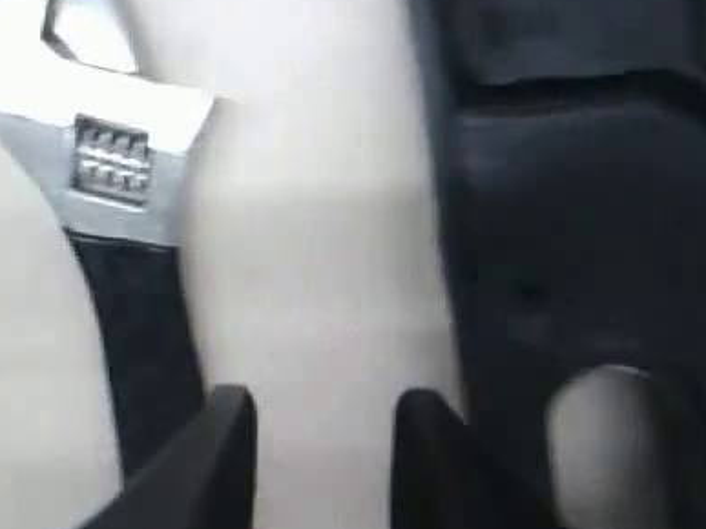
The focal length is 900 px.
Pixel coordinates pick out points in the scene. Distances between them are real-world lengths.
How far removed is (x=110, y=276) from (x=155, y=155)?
1.09 inches

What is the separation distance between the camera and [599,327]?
17.2cm

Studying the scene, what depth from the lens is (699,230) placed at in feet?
0.559

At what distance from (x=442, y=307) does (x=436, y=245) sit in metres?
0.014

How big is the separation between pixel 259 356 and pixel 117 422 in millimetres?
34

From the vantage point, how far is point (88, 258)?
0.625ft

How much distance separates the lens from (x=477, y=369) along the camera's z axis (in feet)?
0.561

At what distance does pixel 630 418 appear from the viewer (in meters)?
0.188

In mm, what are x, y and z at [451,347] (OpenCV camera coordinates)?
(21, 18, 198)

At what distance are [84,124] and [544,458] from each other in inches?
4.51

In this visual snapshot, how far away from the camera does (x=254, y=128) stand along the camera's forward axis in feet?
0.632

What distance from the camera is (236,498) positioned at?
0.344ft

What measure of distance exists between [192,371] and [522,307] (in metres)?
0.072

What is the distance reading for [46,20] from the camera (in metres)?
0.183

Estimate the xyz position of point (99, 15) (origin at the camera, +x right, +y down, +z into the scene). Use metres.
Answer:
(-0.053, -0.052, 0.183)

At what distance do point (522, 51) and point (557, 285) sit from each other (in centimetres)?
4.5

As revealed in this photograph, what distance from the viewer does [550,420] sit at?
0.572ft

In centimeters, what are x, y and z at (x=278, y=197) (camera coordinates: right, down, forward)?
(-1.6, -1.4, 19.4)
